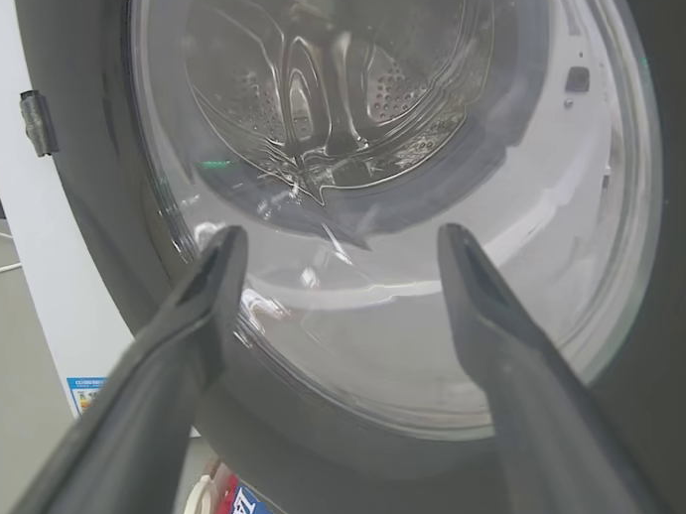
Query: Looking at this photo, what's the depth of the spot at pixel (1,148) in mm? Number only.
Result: 381
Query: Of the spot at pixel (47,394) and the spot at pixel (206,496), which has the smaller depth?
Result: spot at pixel (206,496)
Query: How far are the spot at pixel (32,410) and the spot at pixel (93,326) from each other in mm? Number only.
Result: 285
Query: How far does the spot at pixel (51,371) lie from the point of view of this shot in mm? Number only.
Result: 735
